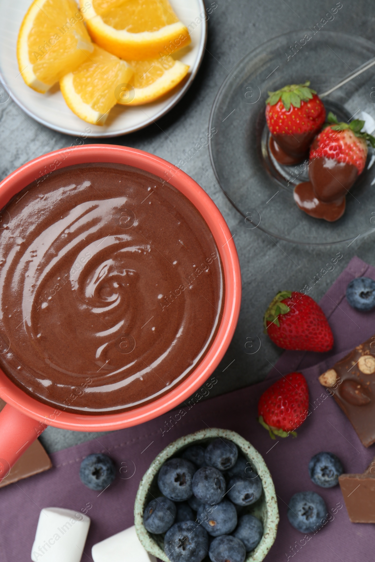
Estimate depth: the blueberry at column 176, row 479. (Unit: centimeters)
28.9 centimeters
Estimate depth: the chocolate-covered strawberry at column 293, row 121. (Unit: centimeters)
29.4 centimeters
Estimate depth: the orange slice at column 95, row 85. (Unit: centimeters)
30.1 centimeters
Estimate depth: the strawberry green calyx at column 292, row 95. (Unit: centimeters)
29.5 centimeters
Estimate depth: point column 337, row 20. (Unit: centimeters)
31.8 centimeters
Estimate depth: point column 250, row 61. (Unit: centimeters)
30.9 centimeters
